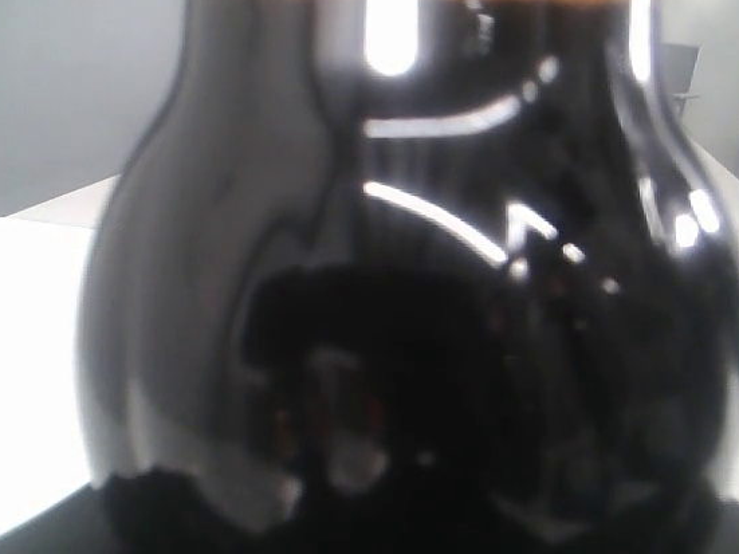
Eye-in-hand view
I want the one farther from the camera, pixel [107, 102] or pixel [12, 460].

Pixel [107, 102].

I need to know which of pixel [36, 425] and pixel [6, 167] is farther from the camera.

Pixel [6, 167].

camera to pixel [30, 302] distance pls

41.2 cm.

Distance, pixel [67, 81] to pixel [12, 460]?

90.1 cm.

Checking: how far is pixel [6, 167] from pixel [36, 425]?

78.5 cm.

